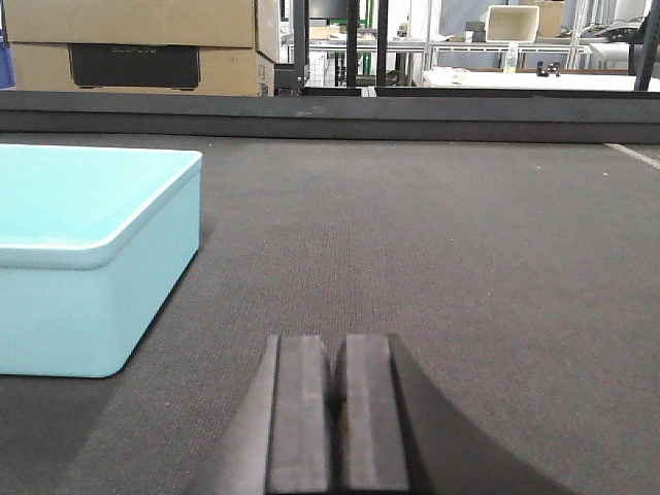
### Relative to the camera, is the spot at pixel (441, 429) farther off than the spot at pixel (41, 334)?
No.

### Which has the larger distance to the camera, the spot at pixel (580, 221) or the spot at pixel (274, 41)?
spot at pixel (274, 41)

### How far back from the lens is the spot at pixel (80, 342) (centimetres)?
32.8

### Please tell me the depth of the spot at pixel (565, 443) as seen from the camera. Give it in centimetres.
28.9

### What's the straight distance from the spot at pixel (80, 342) over to the spot at pixel (565, 443) (centimetres)?
29.7

### Please give distance of the spot at pixel (580, 221) from the spot at pixel (427, 473). Give it in centimetres.
60.8

### how far is it the spot at pixel (41, 334) to the spot at pixel (274, 41)
Give it in centimetres.
93.1

### Estimate how far from the lens the spot at pixel (427, 473) is. Give it in centimetres.
6.8

